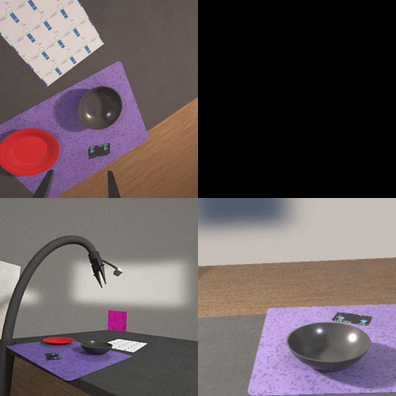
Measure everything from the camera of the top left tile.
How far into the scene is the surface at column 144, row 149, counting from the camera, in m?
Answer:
1.842 m
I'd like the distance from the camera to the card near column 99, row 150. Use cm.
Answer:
54.1 cm
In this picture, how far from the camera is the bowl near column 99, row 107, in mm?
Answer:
481 mm
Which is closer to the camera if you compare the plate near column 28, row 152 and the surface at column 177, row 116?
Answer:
The plate near column 28, row 152
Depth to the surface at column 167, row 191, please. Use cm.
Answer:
229.7 cm
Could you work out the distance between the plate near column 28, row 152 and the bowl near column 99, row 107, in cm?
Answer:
27.0 cm
